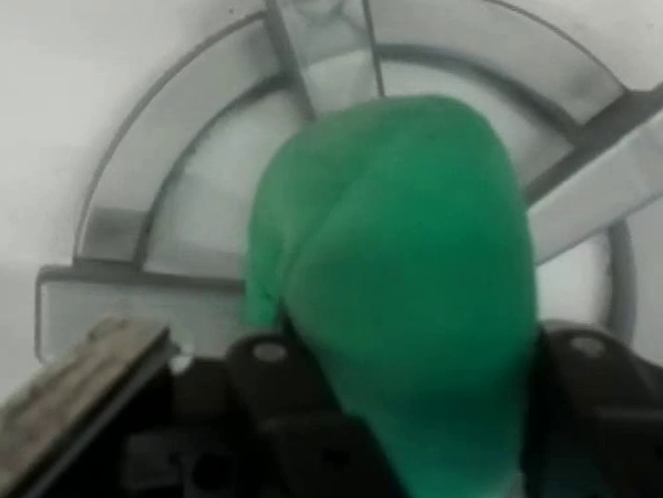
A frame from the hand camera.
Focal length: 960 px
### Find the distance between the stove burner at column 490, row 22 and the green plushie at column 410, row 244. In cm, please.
7.7

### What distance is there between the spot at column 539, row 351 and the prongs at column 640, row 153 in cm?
7.6

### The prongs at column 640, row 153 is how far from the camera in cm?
19.7

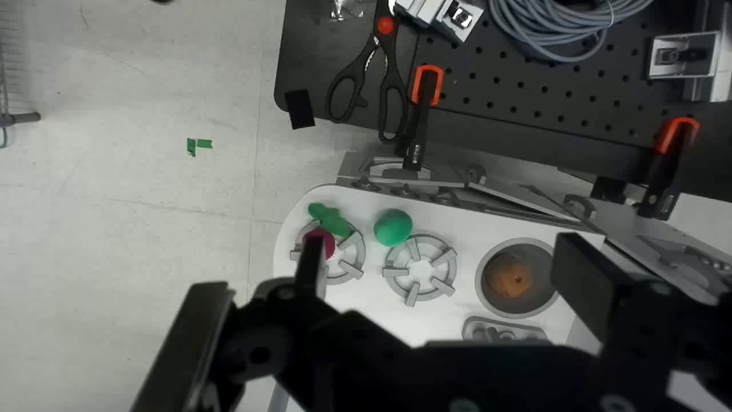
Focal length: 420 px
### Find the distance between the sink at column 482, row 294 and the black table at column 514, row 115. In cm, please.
36.6

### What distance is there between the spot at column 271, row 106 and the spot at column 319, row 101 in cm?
67.5

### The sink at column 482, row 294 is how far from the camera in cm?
78.6

